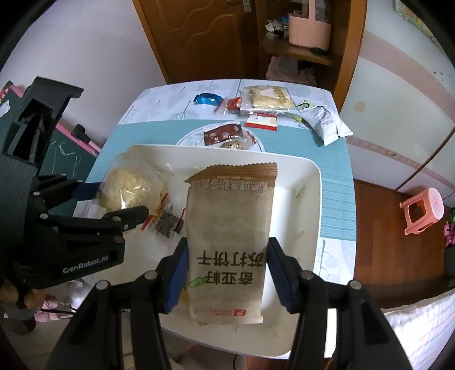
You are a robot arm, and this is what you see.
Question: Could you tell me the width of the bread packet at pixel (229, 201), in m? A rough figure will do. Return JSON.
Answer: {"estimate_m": 0.05}

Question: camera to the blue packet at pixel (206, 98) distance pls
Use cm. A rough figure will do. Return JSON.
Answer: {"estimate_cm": 40}

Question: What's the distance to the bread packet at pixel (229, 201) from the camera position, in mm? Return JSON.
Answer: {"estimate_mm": 102}

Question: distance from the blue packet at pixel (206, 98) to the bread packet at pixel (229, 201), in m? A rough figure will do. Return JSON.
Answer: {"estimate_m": 0.40}

